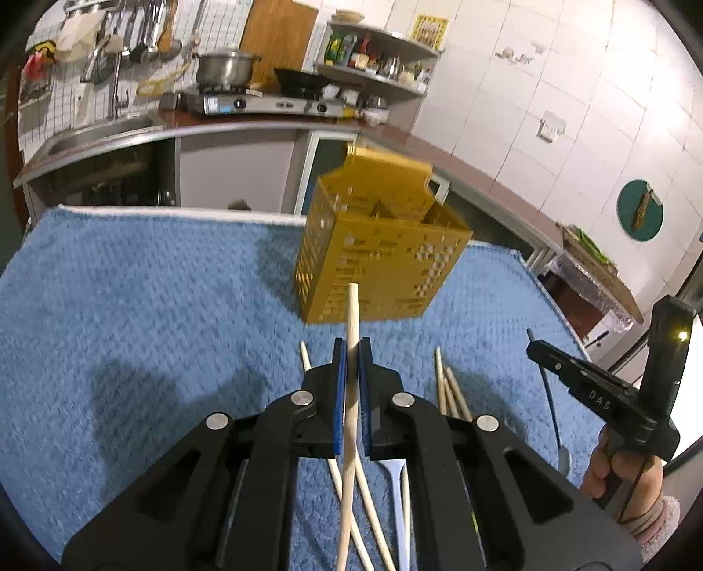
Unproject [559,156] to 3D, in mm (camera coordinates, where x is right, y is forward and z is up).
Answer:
(1151, 1055, 683)

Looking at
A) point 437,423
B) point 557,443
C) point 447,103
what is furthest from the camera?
point 447,103

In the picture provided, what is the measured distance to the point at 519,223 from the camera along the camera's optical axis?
896mm

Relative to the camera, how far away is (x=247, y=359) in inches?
8.79

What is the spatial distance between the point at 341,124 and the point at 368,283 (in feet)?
3.774

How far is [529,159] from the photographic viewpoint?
1189 mm

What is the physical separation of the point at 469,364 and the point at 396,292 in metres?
0.132

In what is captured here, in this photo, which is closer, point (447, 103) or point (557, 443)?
point (557, 443)

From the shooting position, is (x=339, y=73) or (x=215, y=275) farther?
(x=339, y=73)

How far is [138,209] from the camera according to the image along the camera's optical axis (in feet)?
1.037

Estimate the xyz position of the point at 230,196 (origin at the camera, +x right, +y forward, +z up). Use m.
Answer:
(-0.513, 1.039, 0.358)

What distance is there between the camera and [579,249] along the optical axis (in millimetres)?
915

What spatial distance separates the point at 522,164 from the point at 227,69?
5.095 ft

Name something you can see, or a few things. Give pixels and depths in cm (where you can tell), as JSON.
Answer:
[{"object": "chopstick", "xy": [350, 395]}, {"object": "yellow holder", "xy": [378, 259], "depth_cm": 23.9}]

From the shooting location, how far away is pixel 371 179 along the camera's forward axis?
262mm

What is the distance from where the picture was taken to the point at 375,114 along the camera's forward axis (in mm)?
1479

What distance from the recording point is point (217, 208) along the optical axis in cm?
102.4

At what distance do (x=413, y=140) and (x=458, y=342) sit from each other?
4.611ft
